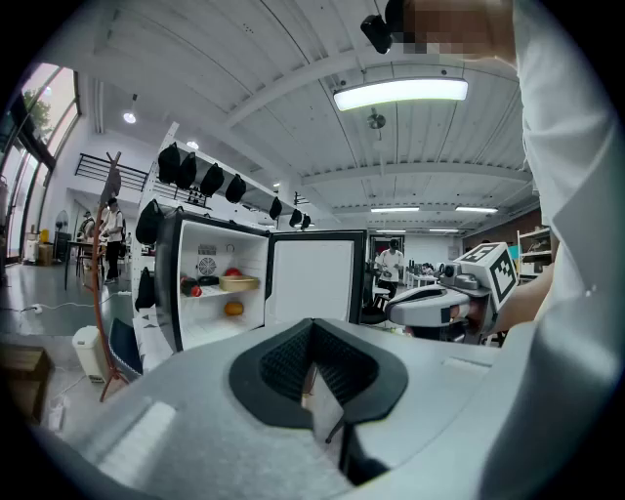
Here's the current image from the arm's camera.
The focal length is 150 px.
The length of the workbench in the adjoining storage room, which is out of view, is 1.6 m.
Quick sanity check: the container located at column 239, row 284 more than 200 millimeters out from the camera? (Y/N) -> Y
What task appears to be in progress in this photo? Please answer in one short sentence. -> Someone appears to be using hand-held grippers to handle items in a small open refrigerator.
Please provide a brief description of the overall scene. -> The photo shows a large, bright indoor space with a white ceiling, viewed through a fisheye lens above a dark gripper. A small refrigerator stands open with several food-like items on its shelves, and a row of black caps hangs on the wall behind it. Another gripper device bearing a black-and-white marker is visible on the right, and people are present in the background.
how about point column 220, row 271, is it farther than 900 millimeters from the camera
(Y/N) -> N
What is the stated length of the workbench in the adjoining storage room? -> It is 1.6 m.
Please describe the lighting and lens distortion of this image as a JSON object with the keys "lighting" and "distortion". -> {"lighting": "bright indoor lighting from ceiling lamps, with daylight from windows on the left", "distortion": "strong wide-angle fisheye curvature with dark corners"}
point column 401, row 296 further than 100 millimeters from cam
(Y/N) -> Y
